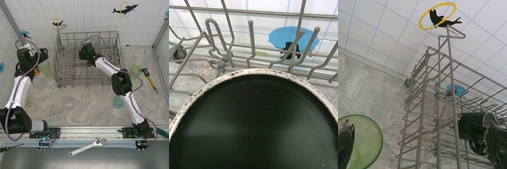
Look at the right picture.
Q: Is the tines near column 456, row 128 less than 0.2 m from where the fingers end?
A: yes
